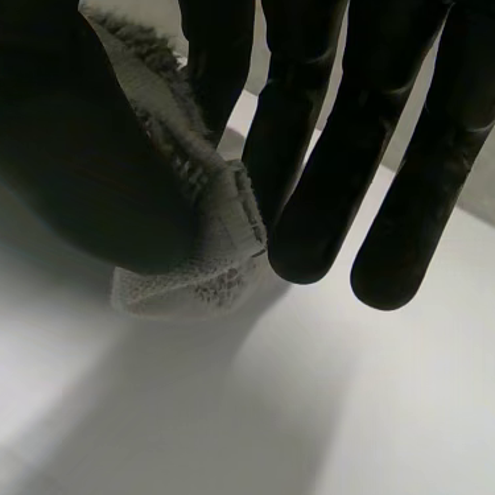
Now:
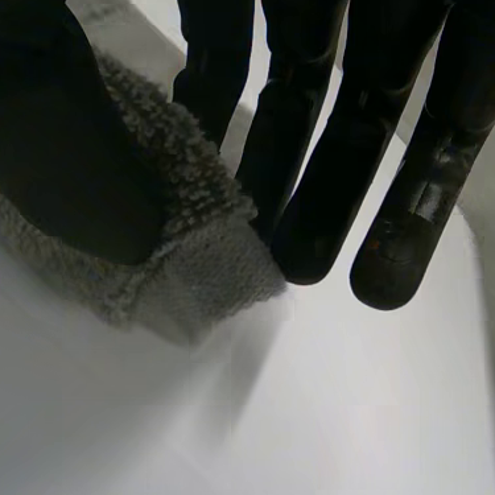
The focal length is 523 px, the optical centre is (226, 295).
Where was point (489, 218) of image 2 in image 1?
out of view
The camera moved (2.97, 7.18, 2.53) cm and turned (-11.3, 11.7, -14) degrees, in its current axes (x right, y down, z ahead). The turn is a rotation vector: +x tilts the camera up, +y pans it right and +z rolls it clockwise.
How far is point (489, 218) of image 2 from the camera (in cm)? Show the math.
In image 1: out of view, so can't triangulate
Depth by eye ≈ 62.5 cm
